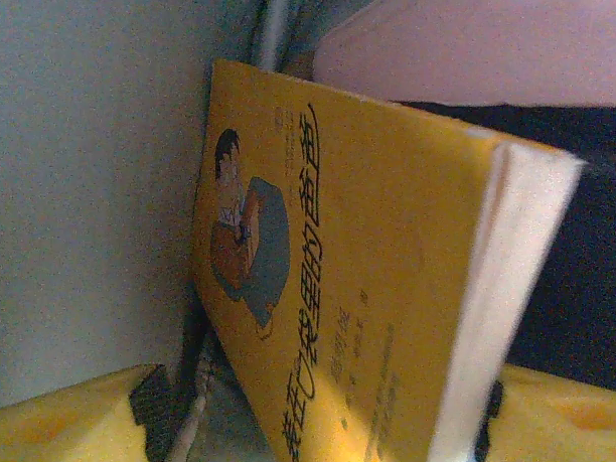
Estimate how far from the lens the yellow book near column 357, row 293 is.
0.107 m
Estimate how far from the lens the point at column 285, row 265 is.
0.141 m
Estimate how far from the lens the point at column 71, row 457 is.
0.059 m
